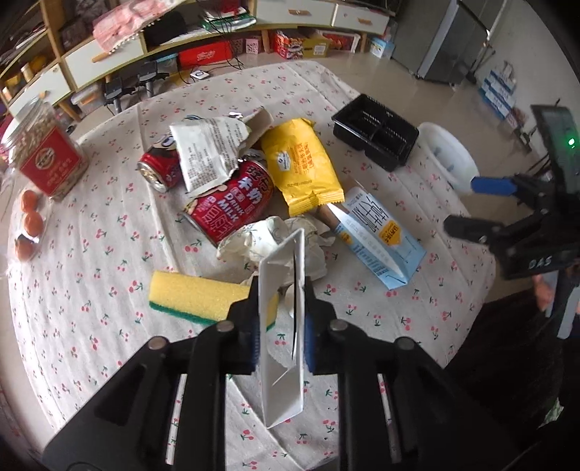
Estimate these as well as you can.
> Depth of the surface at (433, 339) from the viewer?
19.2 cm
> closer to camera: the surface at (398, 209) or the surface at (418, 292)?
the surface at (418, 292)
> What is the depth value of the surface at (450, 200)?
28.5 cm
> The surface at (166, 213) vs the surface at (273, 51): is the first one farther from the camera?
no
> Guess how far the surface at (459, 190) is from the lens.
31.7 cm
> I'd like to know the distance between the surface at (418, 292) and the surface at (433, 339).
6.3 cm
